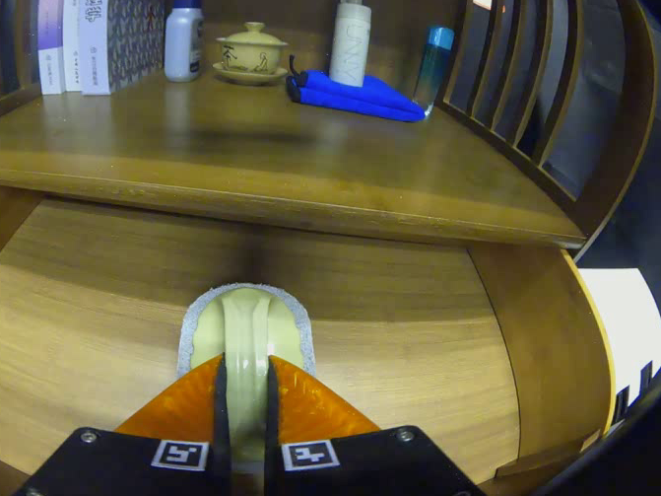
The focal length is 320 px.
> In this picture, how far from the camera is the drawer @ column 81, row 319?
0.171 m
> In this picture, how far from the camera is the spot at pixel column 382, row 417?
0.190 m
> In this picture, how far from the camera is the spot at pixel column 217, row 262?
0.249 m
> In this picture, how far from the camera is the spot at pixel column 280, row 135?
0.209 m
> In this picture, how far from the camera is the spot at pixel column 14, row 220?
0.189 m
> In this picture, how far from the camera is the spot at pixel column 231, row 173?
0.157 m
